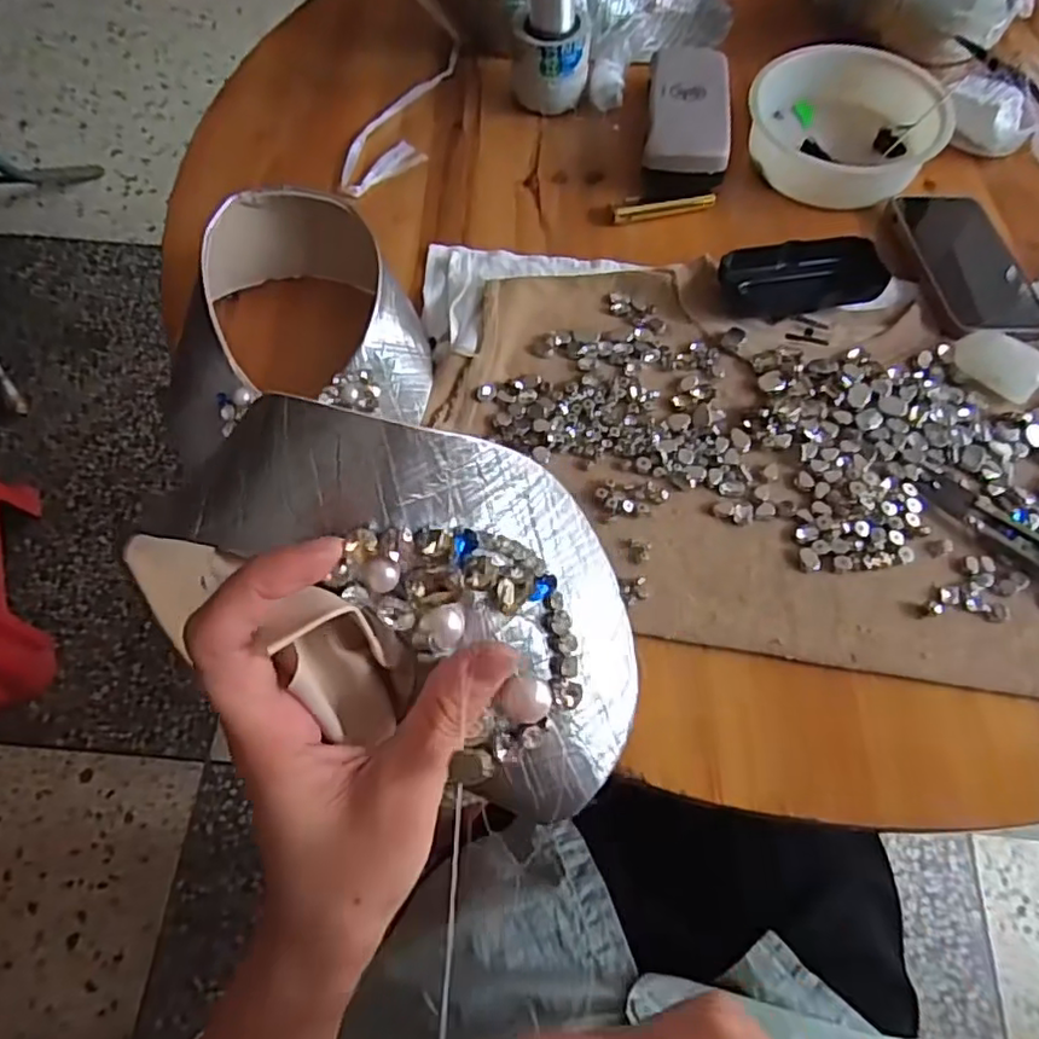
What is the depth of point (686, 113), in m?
0.56
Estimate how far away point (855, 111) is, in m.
0.54
